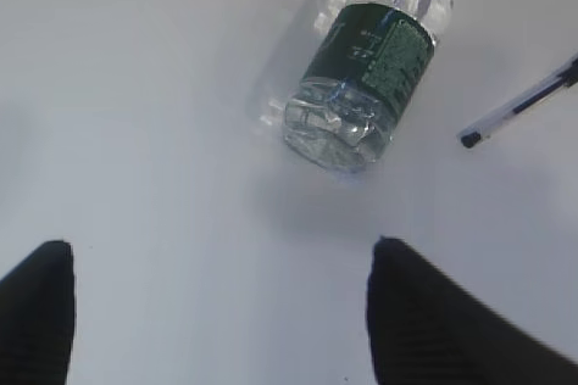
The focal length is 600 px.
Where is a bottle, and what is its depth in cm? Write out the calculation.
Pixel: (344, 113)
Endpoints: (340, 11), (428, 62)
Apparent size = √((428 − 340)² + (62 − 11)²) = 102 px
Real size ≈ 5.7 cm
Depth = focal length × real size ÷ apparent size = 600 × 5.7 ÷ 102 = 33.5 cm
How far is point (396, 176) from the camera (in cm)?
36.7
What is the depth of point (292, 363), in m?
0.330
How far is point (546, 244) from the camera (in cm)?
36.4
